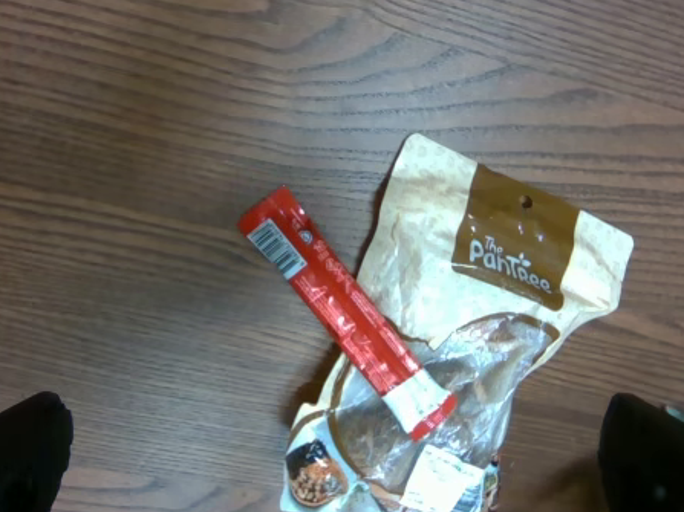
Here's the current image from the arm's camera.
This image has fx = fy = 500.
from the fingertips, is the packet at [495, 266] under 10 cm away
Answer:
no
